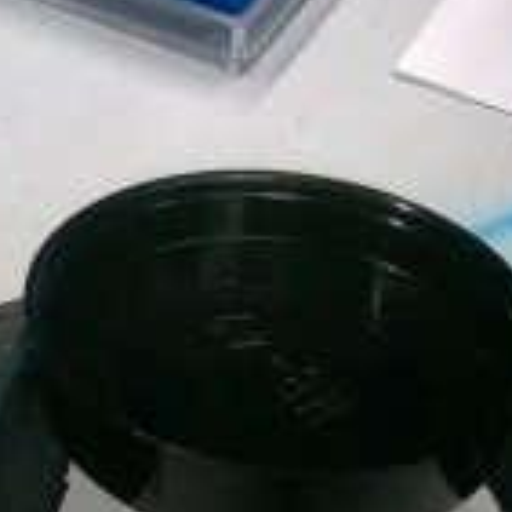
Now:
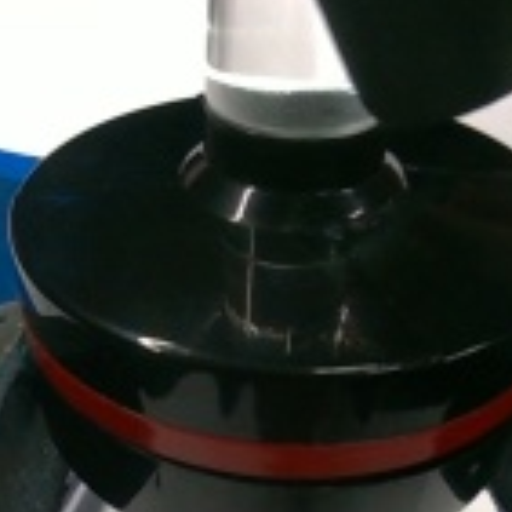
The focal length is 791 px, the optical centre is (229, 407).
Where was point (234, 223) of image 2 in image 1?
moved
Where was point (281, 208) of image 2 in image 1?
moved
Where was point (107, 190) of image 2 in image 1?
moved
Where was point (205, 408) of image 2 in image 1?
moved
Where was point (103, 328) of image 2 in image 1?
moved
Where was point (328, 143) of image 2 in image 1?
out of view
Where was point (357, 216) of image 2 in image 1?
moved
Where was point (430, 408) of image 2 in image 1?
on the gripper
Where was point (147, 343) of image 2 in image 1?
moved
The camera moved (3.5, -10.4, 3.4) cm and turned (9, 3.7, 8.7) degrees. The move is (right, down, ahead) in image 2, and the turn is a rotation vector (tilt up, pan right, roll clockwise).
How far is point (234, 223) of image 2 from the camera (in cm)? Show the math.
In image 1: it moved, so can't triangulate
Depth ~ 7.2 cm
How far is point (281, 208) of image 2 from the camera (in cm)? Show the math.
In image 1: it moved, so can't triangulate
Depth ~ 7.0 cm
